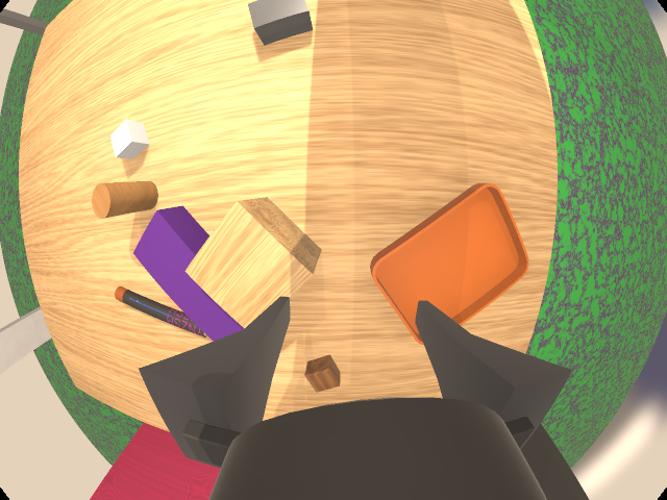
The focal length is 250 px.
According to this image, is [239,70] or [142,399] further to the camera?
[142,399]

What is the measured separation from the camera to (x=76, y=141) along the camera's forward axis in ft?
0.549

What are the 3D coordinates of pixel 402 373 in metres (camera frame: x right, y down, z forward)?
(0.065, 0.115, 0.213)

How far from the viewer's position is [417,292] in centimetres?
18.9

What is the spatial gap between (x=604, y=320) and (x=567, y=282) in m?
0.831

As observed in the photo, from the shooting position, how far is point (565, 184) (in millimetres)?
945

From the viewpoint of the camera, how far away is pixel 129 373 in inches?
9.38

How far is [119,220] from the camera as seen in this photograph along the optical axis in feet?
0.616

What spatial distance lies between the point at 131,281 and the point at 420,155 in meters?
0.290

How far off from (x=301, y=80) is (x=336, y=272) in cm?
14.7

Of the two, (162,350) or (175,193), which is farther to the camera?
(162,350)

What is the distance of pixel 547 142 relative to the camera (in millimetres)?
156

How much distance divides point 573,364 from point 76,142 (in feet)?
8.729

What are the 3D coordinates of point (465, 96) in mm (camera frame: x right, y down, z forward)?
(102, -119, 154)

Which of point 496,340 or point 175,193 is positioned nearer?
point 175,193

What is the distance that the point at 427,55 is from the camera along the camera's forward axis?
5.81 inches

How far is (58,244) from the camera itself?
0.199m
